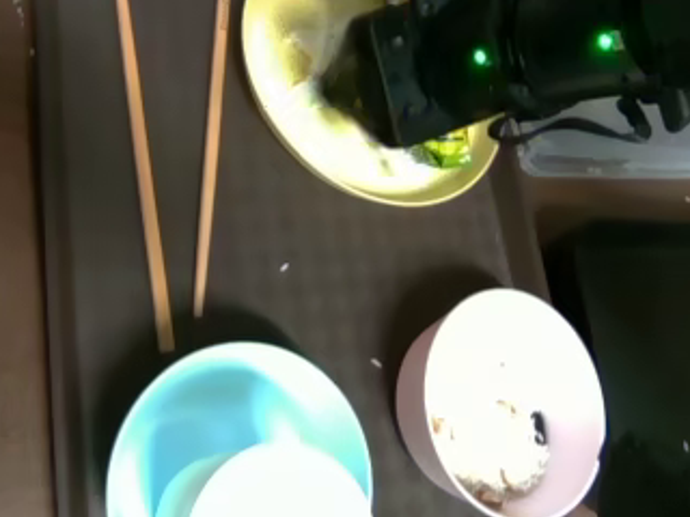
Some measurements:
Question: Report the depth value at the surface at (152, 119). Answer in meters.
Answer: 0.363 m

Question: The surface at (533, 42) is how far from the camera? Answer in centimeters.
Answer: 27.8 cm

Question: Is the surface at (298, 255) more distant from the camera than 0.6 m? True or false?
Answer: False

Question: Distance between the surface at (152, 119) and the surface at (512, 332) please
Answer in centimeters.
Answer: 23.5 cm

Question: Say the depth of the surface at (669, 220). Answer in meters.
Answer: 0.554 m

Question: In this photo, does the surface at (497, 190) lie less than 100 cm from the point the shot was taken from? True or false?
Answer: True

